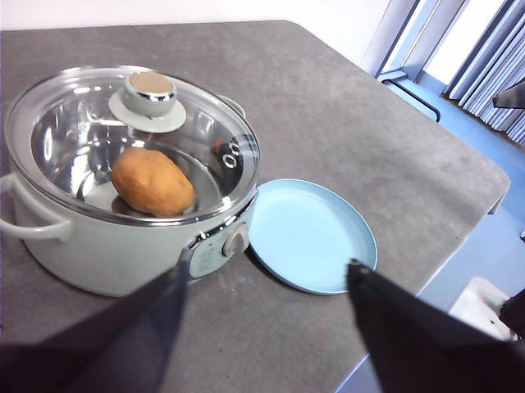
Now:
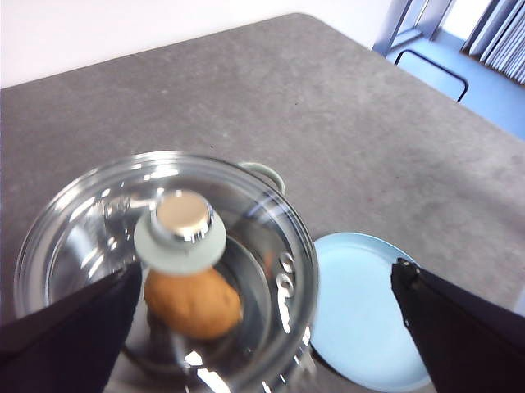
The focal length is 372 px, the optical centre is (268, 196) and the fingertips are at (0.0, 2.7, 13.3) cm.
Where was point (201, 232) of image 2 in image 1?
[164, 97]
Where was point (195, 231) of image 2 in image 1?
[159, 96]
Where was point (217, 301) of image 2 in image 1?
[173, 181]
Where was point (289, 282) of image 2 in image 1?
[233, 159]
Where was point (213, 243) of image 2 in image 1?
[173, 119]
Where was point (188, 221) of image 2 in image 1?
[155, 90]
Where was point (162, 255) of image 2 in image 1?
[130, 115]
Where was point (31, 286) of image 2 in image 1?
[17, 133]
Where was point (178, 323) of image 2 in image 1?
[137, 194]
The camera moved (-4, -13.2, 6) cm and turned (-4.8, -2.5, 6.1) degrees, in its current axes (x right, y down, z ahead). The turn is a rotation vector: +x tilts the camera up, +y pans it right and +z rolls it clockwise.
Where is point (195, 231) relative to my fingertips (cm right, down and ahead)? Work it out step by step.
Same point in image 1: (159, 96)
Lens distortion: small
Corrected for the turn = (159, 96) rotated by (4.8, 2.5, -6.1) degrees = (162, 75)
Disparity in y = 75 - 231 = -156 px
Pixels from centre = 75 - 196 = -121 px
Depth = (focal length · move down - pixels from centre · move ahead) / disparity = (372 · (-13.2) - (-121) · 6) / (-156) = (-4910.4 - (-726)) / (-156) = -4184.4 / (-156) = 26.8 cm
Right of the camera = (x - centre x) · depth / focal length = (195 - 268) · 26.8 / 372 = -5.3 cm
Down from the camera = (y - centre y) · depth / focal length = (231 - 196) · 26.8 / 372 = 2.5 cm
From the fingertips = (right, down, depth) - fingertips = (-5.3, 2.5, 26.8) - (0.0, 2.7, 13.3) = (-5.3, -0.2, 13.5) cm
Between the fingers? no
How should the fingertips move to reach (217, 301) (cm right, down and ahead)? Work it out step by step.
Same point in image 1: (173, 181)
Lens distortion: small
Corrected for the turn = (173, 181) rotated by (4.8, 2.5, -6.1) degrees = (187, 159)
Disparity in y = 159 - 301 = -142 px
Pixels from centre = 159 - 196 = -37 px
Depth = (focal length · move down - pixels from centre · move ahead) / disparity = (372 · (-13.2) - (-37) · 6) / (-142) = (-4910.4 - (-222)) / (-142) = -4688.4 / (-142) = 33.0 cm
Right of the camera = (x - centre x) · depth / focal length = (217 - 268) · 33.0 / 372 = -4.5 cm
Down from the camera = (y - centre y) · depth / focal length = (301 - 196) · 33.0 / 372 = 9.3 cm
From the fingertips = (right, down, depth) - fingertips = (-4.5, 9.3, 33.0) - (0.0, 2.7, 13.3) = (-4.5, 6.6, 19.7) cm
Between the fingers? no
